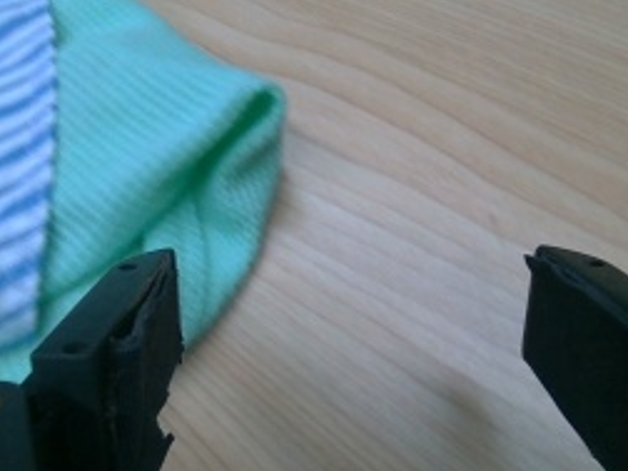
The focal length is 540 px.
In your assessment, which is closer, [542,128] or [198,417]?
[198,417]

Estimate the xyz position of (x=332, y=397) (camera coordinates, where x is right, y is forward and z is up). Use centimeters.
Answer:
(0.4, 12.2, -3.7)

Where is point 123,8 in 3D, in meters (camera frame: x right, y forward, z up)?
(-0.058, 0.165, 0.069)

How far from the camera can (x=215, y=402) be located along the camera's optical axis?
123 millimetres

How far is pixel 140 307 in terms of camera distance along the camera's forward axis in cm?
7.7

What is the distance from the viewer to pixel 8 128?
14.1cm

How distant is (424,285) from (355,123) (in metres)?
0.056

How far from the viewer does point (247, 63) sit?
17.8 centimetres

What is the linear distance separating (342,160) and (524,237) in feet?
0.176

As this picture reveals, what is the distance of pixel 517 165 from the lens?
15.3 cm

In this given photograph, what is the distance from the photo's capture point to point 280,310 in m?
0.134

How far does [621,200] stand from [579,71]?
1.91 inches

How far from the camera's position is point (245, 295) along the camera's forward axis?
13.6cm

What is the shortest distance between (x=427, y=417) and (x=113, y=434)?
0.244 feet

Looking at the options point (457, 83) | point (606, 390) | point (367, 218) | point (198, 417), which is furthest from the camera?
point (457, 83)

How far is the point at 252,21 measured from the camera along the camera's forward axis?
18.8cm

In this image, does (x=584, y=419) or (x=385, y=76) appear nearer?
(x=584, y=419)

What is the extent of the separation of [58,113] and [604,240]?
14.7cm

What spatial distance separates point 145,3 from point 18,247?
0.112m

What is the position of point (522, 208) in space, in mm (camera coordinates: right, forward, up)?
(56, 146, 7)

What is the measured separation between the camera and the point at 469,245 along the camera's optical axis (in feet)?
0.463

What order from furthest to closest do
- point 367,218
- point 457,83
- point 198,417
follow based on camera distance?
point 457,83, point 367,218, point 198,417

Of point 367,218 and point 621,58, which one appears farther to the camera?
point 621,58
